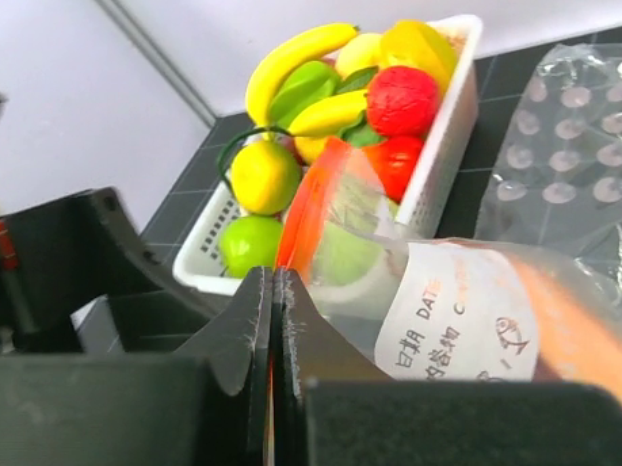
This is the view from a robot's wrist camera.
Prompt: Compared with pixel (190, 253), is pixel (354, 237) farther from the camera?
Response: Nope.

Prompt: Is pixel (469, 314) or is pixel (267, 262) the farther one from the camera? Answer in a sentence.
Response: Pixel (267, 262) is further.

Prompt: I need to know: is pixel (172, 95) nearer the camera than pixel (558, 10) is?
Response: Nope.

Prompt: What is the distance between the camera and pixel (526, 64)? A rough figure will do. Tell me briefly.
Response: Around 0.61 metres.

